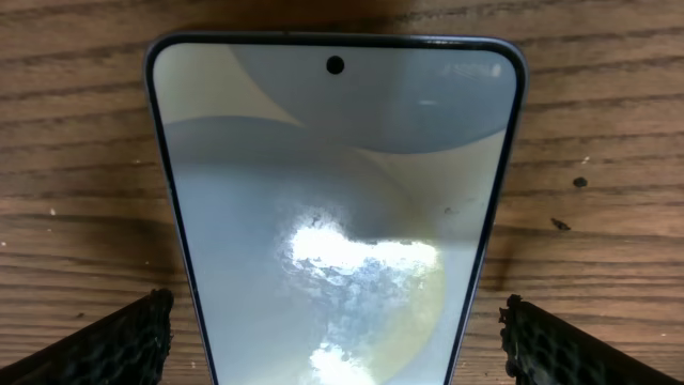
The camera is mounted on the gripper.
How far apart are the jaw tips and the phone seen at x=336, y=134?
Roughly 5.1 cm.
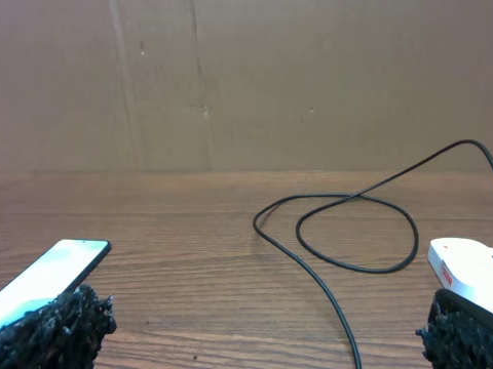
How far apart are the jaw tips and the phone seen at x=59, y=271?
Roughly 38.3 cm.
